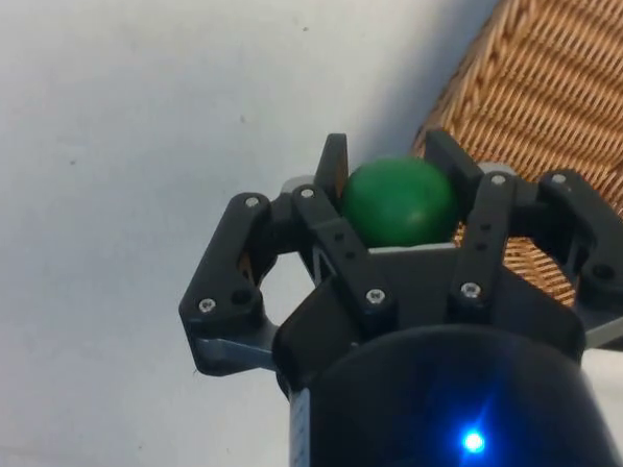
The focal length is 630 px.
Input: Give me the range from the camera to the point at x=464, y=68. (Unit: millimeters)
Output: 355
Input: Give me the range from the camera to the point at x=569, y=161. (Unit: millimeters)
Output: 424
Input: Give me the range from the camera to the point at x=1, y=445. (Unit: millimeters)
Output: 602
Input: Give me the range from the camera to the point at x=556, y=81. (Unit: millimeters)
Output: 388
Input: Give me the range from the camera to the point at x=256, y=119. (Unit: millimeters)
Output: 405
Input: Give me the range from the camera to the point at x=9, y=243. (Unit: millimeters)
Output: 454
